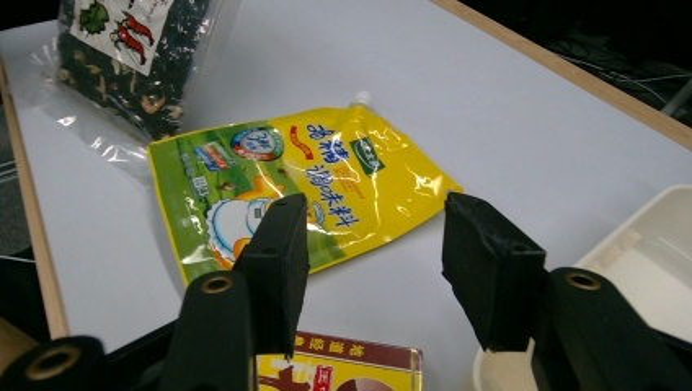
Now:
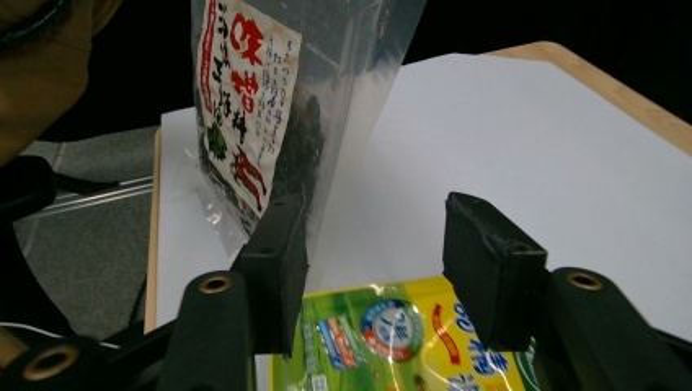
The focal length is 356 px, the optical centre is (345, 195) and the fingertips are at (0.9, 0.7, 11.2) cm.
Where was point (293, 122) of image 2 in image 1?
out of view
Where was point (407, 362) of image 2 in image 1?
[271, 161]
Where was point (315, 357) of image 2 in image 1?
[194, 168]
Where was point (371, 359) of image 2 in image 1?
[241, 161]
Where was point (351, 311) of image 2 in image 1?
[222, 139]
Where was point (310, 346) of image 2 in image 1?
[189, 163]
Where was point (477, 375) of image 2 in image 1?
[326, 164]
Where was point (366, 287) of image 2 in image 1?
[234, 125]
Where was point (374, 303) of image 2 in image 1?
[241, 131]
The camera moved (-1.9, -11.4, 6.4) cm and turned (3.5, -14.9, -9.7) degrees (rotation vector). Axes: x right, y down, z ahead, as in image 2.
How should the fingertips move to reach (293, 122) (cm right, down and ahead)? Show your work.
In image 1: out of view, so can't triangulate
Depth: about 19.0 cm
Right of the camera = (x - centre x) * depth / focal length = (293 - 345) * 19.0 / 356 = -2.8 cm
Down from the camera = (y - centre y) * depth / focal length = (122 - 195) * 19.0 / 356 = -3.9 cm
Offset = (right, down, depth) - fingertips = (-2.8, -3.9, 19.0) - (0.9, 0.7, 11.2) = (-3.7, -4.6, 7.8) cm
Between the fingers? no
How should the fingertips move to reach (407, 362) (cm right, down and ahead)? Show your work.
In image 1: (271, 161)
Lens distortion: small
Without the rotation = (271, 161) rotated by (-3.5, 14.9, 9.7) degrees = (369, 179)
Shift in y = 179 - 362 = -183 px
Pixels from centre = 179 - 195 = -16 px
Depth = (focal length * move down - pixels from centre * move ahead) / shift = (356 * (-11.4) - (-16) * 6.4) / (-183) = (-4058.4 - (-102.4)) / (-183) = -3956 / (-183) = 21.6 cm
Right of the camera = (x - centre x) * depth / focal length = (407 - 345) * 21.6 / 356 = 3.8 cm
Down from the camera = (y - centre y) * depth / focal length = (362 - 195) * 21.6 / 356 = 10.1 cm
Offset = (right, down, depth) - fingertips = (3.8, 10.1, 21.6) - (0.9, 0.7, 11.2) = (2.9, 9.4, 10.4) cm
Between the fingers? no
